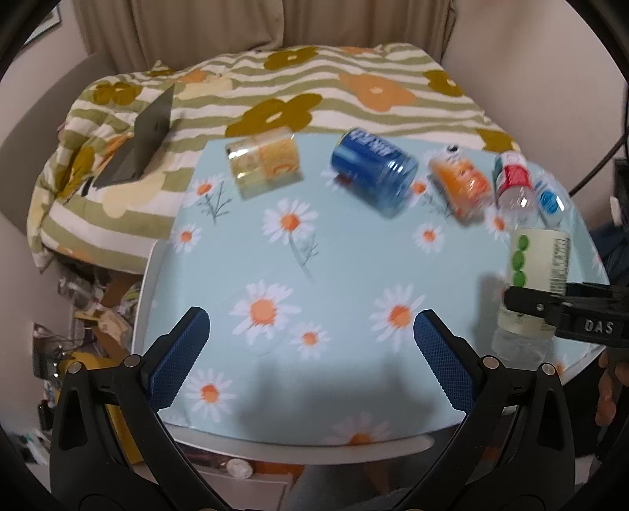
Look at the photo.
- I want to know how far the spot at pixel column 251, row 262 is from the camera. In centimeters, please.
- approximately 24.9 centimeters
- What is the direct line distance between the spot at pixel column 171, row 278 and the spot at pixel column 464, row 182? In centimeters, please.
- approximately 34.7 centimeters
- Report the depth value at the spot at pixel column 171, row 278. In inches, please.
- approximately 9.0 inches
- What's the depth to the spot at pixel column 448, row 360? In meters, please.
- approximately 0.074 meters
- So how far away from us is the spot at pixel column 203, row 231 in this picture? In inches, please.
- approximately 10.6 inches
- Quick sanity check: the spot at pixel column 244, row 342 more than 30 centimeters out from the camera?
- nope
